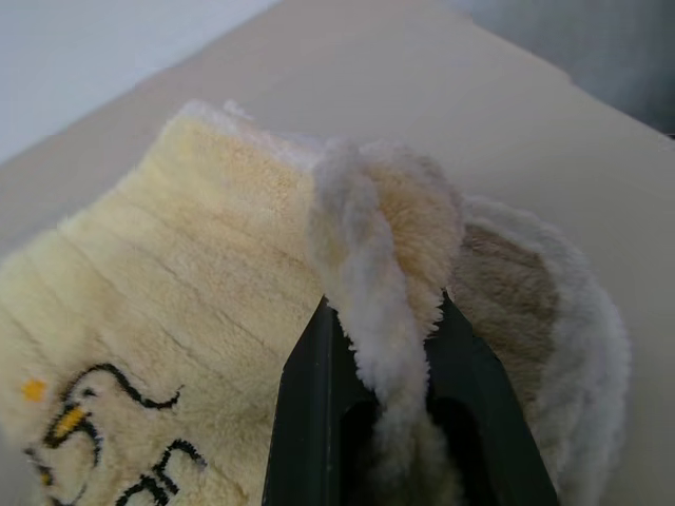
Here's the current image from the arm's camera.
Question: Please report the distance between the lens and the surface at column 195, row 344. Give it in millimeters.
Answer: Its depth is about 104 mm.

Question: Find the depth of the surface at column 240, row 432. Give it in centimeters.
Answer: Estimated at 9.1 cm.

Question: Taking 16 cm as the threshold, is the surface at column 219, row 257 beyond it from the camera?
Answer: no

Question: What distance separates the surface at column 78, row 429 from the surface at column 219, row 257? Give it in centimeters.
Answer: Around 5.8 cm, point to point.

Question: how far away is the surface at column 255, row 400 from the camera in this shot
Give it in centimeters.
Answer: The depth is 9.2 cm.

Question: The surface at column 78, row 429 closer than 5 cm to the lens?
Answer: no

